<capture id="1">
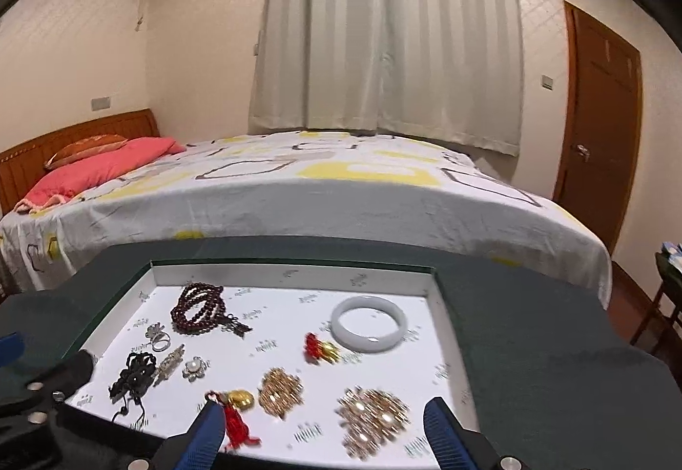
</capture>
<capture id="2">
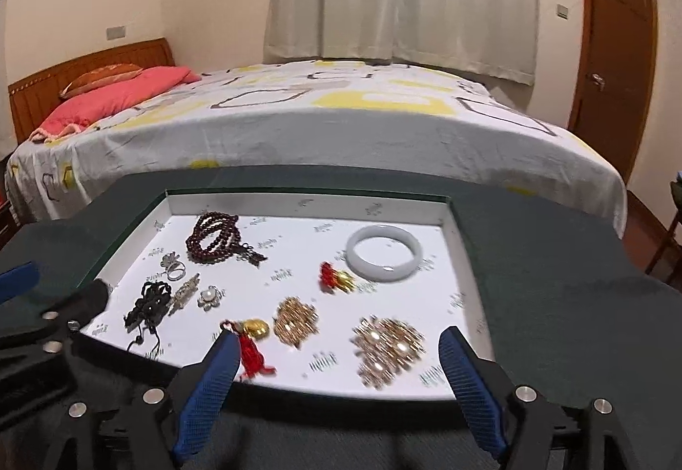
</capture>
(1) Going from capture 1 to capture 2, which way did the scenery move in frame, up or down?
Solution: up
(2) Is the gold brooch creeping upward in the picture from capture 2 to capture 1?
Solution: no
